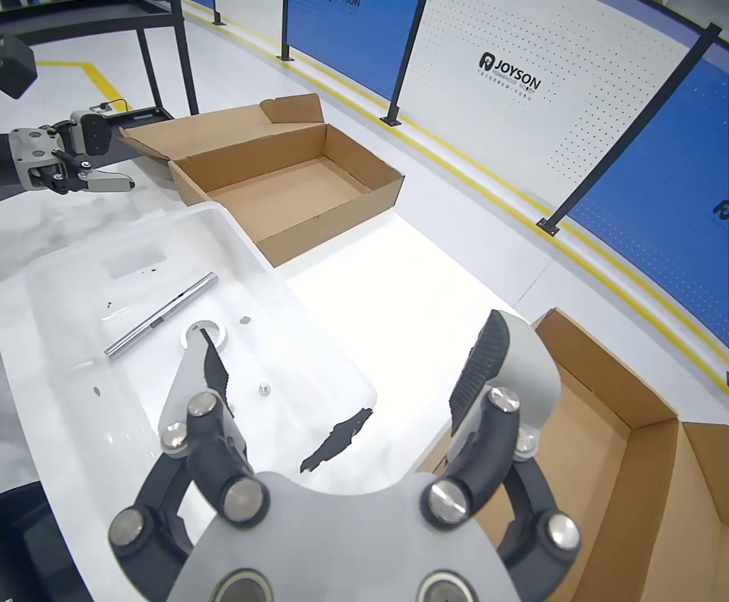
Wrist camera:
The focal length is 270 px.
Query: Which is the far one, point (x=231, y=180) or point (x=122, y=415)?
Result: Point (x=231, y=180).
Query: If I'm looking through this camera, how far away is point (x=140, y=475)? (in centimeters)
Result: Around 23.7cm.
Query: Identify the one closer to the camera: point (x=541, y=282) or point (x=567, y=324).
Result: Point (x=567, y=324).
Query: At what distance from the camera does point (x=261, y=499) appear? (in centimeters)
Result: Around 5.4cm.
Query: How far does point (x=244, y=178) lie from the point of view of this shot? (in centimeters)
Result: Around 49.4cm.
